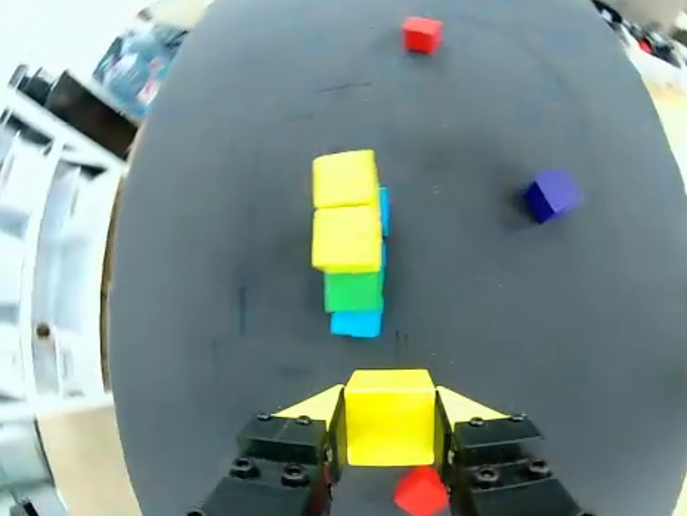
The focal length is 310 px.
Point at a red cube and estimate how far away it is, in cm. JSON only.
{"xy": [423, 30], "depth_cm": 24.4}
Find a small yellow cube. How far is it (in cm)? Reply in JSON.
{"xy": [343, 176], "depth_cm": 15.8}
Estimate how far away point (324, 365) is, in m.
0.23
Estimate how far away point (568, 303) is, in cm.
21.9
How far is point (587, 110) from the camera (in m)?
0.25
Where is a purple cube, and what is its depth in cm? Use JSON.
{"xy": [554, 192], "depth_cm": 20.4}
